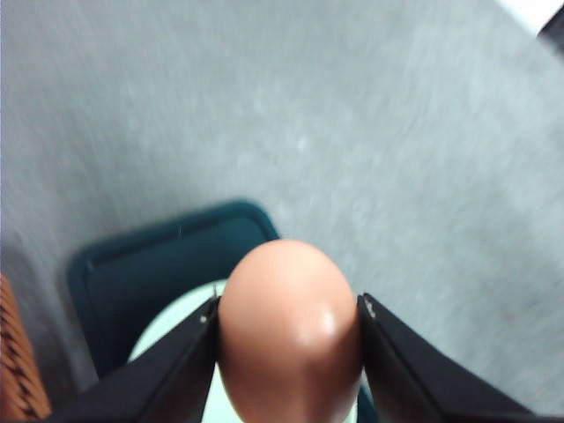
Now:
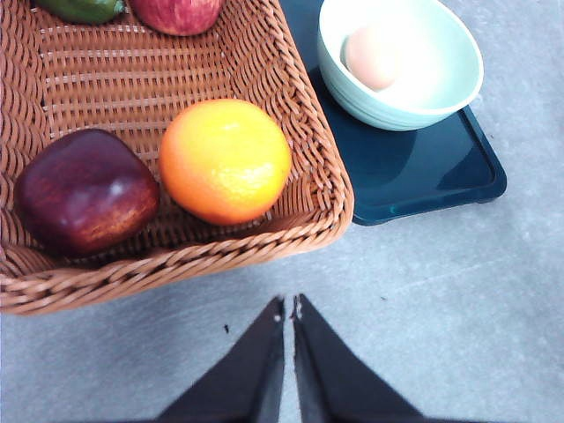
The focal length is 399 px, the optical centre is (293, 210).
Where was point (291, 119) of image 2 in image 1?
out of view
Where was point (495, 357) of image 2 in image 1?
out of view
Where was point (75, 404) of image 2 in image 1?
out of view
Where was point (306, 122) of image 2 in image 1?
out of view
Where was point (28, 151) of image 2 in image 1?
out of view
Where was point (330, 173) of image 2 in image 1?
out of view
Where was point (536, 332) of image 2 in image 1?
out of view
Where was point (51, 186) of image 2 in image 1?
out of view
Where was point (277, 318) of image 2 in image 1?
on the gripper
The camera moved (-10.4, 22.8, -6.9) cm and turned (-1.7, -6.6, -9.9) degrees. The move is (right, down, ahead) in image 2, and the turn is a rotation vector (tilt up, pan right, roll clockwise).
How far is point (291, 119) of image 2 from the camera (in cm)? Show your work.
Match in image 1: out of view, so can't triangulate
Estimated depth ≈ 26.5 cm
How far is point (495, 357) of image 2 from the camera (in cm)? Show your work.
Match in image 1: out of view, so can't triangulate
Estimated depth ≈ 28.7 cm
